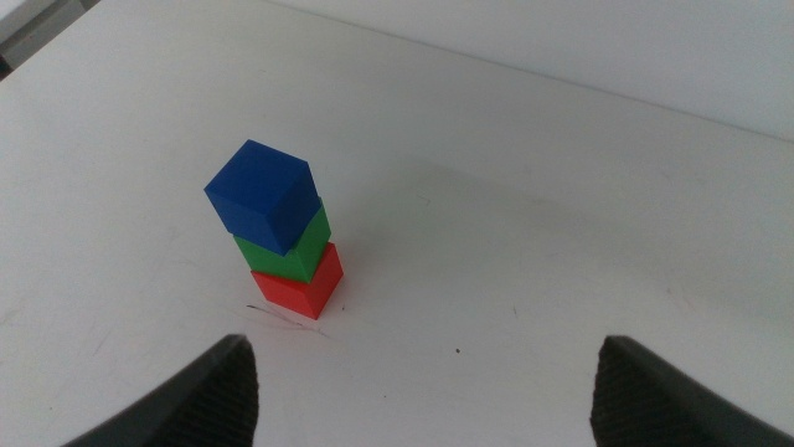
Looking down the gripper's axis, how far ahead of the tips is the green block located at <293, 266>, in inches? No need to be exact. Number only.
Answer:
11
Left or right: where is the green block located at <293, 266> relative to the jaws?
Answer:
left
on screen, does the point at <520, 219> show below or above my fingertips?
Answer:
above
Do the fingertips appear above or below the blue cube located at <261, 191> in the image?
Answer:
below
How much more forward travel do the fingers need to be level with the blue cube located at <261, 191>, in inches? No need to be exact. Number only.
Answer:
10
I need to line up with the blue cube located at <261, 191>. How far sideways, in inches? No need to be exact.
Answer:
left by 4
